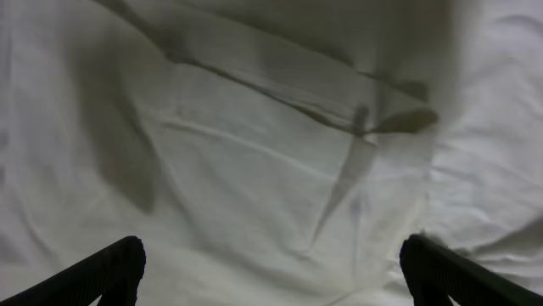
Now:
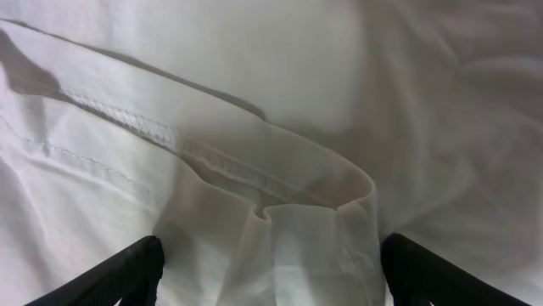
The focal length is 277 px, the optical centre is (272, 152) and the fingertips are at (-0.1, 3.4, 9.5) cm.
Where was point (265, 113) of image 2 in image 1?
[353, 61]
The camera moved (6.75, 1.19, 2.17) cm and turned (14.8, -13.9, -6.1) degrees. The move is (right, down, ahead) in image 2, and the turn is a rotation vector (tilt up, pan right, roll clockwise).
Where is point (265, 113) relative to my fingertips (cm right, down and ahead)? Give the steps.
Match in image 1: (353, 61)
Lens distortion: small
With the camera's turn undone = (353, 61) rotated by (-14.8, 13.9, 6.1) degrees = (434, 143)
Shift in x = 434 - 265 = 169 px
Pixels from centre = 434 - 272 = 162 px
Depth = (focal length × move right - pixels from centre × move ahead) / shift = (277 × 6.75 - 162 × 2.17) / 169 = (1869.75 - 351.54) / 169 = 1518.21 / 169 = 9.0 cm
Right of the camera = (x - centre x) × depth / focal length = (265 - 272) × 9.0 / 277 = -0.2 cm
Down from the camera = (y - centre y) × depth / focal length = (113 - 152) × 9.0 / 277 = -1.3 cm
Offset = (right, down, depth) - fingertips = (-0.2, -1.3, 9.0) - (-0.1, 3.4, 9.5) = (-0.1, -4.7, -0.5) cm
Between the fingers? no
